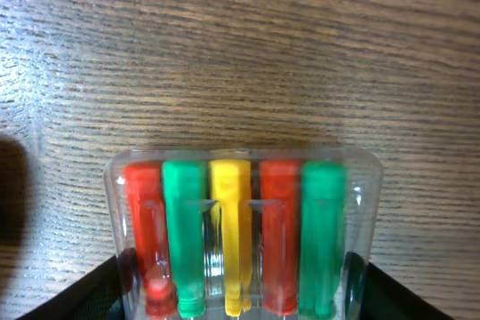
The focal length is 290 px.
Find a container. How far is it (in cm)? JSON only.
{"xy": [242, 222], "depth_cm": 7.7}
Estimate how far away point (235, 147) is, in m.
0.092
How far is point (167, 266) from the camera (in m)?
0.078
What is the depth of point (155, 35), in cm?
8.3
